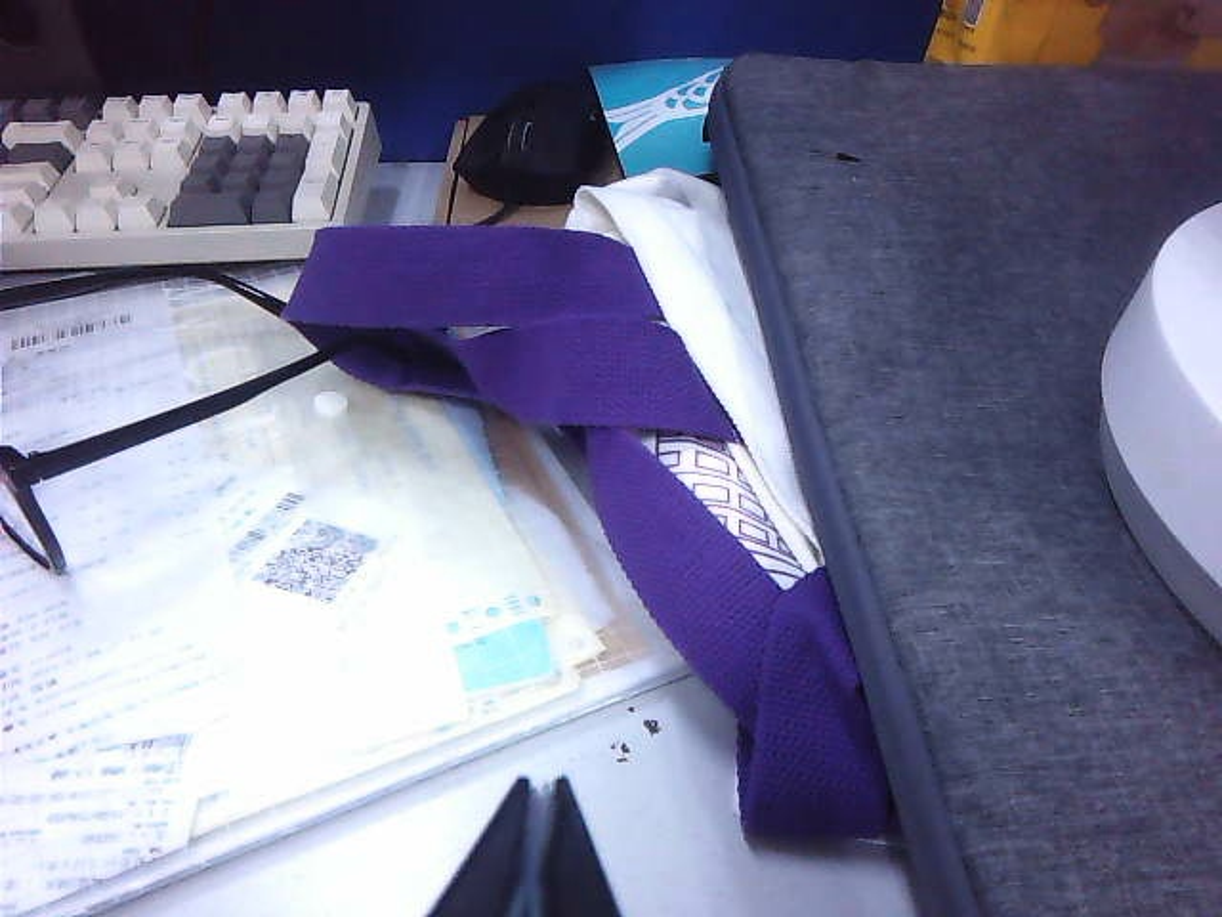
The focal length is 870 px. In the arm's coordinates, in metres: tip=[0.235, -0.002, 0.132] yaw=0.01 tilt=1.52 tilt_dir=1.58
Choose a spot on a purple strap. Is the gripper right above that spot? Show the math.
Purple strap: pixel (579, 354)
Where the gripper would land: below the picture
Error right in the picture ≈ -0.008 m
Error up in the picture ≈ 0.175 m
Picture right, in the arm's axes = (cos(yaw), sin(yaw)) = (cos(0.01), sin(0.01)) = (1.000, 0.010)
Picture up, in the arm's axes = (-sin(yaw), cos(yaw)) = (-0.010, 1.000)
Move = error right * picture right + error up * picture up = -0.008 * (1.000, 0.010) + 0.175 * (-0.010, 1.000) = (-0.010, 0.175) m
New position = tip + move = (0.235, -0.002) + (-0.010, 0.175) = (0.225, 0.173) m
Length of the move = sqrt((-0.010)^2 + 0.175^2) = 0.175 m
Lined up (within 0.02 m)? 0.175 >= 0.02, so no
